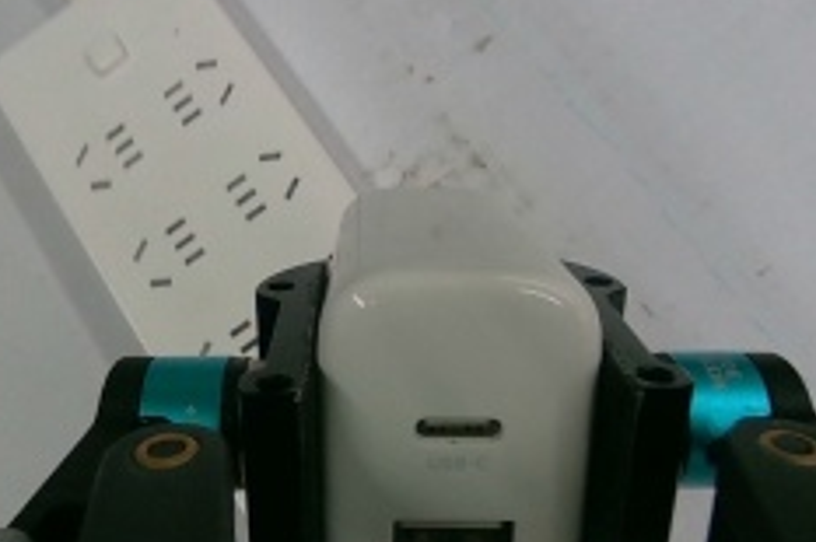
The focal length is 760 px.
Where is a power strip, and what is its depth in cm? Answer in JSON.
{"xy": [183, 159], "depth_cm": 25.8}
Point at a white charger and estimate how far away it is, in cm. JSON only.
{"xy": [457, 473], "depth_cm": 8.2}
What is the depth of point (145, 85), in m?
0.27
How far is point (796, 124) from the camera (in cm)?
25.4
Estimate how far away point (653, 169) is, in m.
0.26
